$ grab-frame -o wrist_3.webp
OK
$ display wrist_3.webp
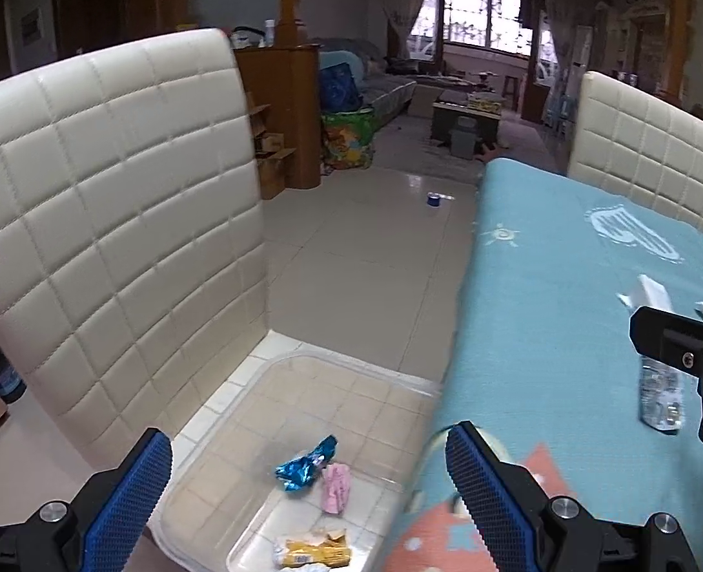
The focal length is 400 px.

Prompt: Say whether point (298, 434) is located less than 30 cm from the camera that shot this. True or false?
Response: false

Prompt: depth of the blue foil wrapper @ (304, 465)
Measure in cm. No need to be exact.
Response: 45

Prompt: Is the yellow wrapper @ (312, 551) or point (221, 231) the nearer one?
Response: yellow wrapper @ (312, 551)

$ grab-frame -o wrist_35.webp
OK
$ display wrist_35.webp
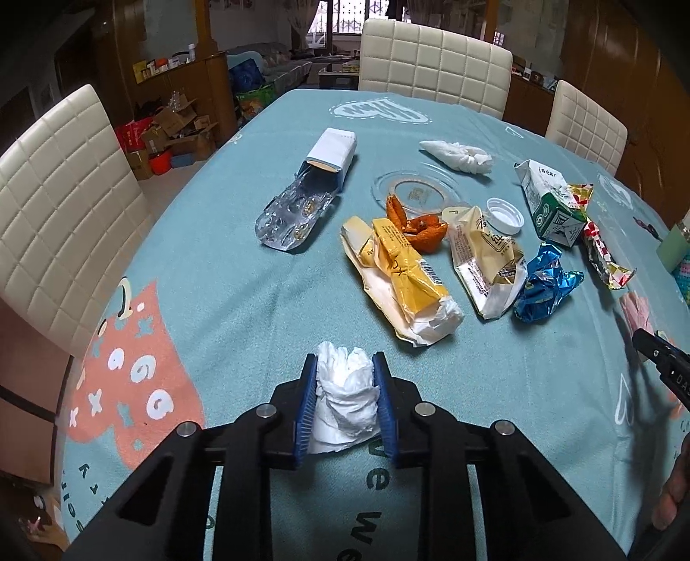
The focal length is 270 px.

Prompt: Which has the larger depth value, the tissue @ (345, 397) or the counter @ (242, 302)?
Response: counter

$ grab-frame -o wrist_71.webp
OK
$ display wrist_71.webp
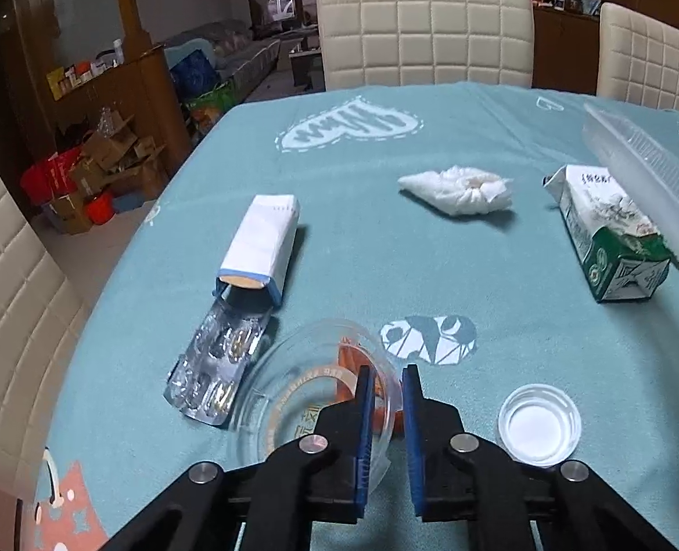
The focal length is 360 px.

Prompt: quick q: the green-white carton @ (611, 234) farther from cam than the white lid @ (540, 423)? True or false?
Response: true

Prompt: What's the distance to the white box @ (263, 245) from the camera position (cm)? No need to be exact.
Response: 21

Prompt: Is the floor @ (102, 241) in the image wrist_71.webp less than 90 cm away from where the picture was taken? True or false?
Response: false

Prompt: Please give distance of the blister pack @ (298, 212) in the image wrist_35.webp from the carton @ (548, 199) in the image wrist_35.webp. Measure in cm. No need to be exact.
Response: 23

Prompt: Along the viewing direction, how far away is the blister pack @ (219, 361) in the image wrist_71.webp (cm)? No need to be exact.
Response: 18

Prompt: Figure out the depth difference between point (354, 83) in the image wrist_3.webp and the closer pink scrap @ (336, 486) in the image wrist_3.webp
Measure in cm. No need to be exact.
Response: 210

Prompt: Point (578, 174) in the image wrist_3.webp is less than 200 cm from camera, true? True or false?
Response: true

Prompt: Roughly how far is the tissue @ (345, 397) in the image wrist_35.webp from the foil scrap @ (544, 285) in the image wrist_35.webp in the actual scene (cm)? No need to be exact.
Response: 14

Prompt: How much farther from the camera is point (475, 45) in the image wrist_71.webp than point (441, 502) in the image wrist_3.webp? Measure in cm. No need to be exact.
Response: 35

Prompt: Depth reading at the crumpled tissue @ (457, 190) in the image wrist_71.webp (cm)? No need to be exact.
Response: 23

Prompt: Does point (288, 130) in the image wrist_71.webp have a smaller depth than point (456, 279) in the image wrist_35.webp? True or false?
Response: false

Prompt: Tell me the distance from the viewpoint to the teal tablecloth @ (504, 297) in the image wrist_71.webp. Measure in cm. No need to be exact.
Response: 19

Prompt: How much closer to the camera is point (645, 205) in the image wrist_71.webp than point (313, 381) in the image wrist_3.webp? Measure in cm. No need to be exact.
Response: 33

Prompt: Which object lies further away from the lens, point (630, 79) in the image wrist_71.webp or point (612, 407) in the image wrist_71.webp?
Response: point (630, 79) in the image wrist_71.webp

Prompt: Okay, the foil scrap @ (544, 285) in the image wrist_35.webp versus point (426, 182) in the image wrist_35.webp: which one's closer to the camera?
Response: foil scrap @ (544, 285) in the image wrist_35.webp

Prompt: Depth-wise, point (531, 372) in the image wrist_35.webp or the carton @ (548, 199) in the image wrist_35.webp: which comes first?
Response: point (531, 372) in the image wrist_35.webp

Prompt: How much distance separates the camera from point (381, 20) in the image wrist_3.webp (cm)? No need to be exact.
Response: 485

